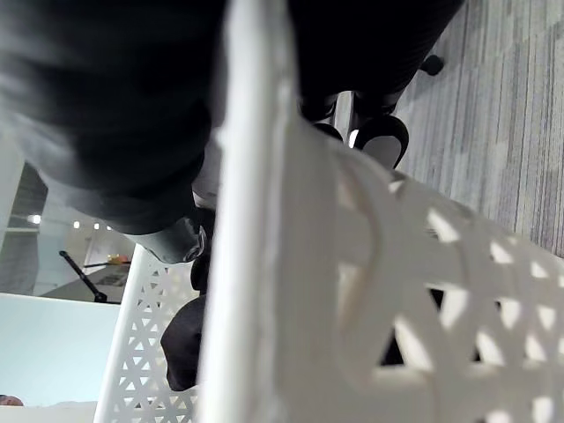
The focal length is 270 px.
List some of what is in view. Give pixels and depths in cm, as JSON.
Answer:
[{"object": "basket", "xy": [144, 330], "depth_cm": 20.0}]

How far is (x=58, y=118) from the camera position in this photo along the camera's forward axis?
39 millimetres

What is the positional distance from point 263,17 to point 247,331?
64 mm

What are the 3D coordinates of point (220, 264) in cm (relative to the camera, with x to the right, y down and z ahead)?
(-1.4, 1.1, 6.7)

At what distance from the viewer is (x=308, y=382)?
7.0 cm

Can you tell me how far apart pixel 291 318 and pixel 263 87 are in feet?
0.178

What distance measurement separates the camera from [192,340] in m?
0.166

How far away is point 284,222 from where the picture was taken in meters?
0.067

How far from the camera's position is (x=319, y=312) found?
75 millimetres

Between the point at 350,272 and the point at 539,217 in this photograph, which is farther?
the point at 539,217

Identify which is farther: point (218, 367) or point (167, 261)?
point (167, 261)

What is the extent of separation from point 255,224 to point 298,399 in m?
0.046

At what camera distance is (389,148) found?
0.112m

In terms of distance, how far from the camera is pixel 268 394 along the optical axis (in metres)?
0.063

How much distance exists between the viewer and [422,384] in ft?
0.285

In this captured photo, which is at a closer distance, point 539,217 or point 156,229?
point 156,229

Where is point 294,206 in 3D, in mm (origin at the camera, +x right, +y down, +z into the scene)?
(5, -4, 70)
